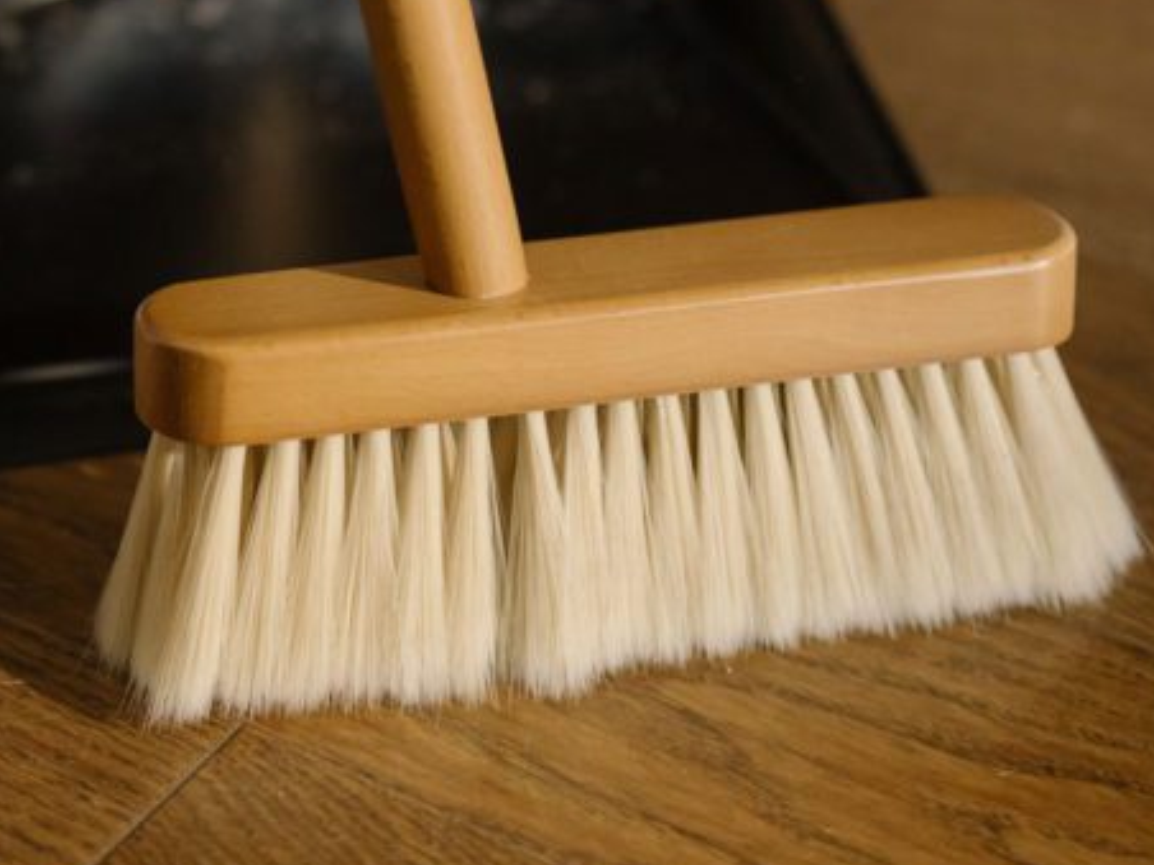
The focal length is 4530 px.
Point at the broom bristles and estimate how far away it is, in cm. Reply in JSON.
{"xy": [608, 534], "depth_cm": 98.5}
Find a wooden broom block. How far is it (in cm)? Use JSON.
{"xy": [606, 320], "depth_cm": 95.7}
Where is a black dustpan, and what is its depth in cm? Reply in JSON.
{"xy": [241, 34], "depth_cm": 119.5}
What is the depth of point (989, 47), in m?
1.194
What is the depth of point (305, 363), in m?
0.947
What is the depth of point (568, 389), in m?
0.961
